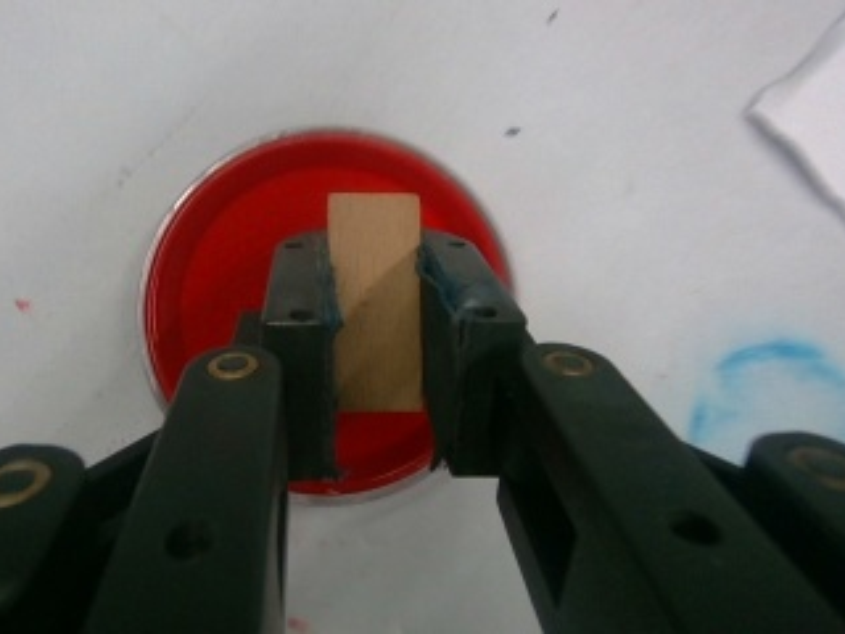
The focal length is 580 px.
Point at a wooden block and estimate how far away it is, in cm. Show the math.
Location: (373, 217)
Edge pixels: (373, 193), (376, 410)
Span in pixels = √((376 - 373)² + (410 - 193)²) = 217 px
True span ≈ 3.6 cm
Depth = focal length · true span / span in pixels = 580 · 3.6 / 217 = 9.6 cm
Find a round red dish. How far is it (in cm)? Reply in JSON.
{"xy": [257, 202], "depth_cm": 12.5}
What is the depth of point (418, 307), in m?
0.095
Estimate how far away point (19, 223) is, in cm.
13.6
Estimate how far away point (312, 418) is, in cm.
8.1
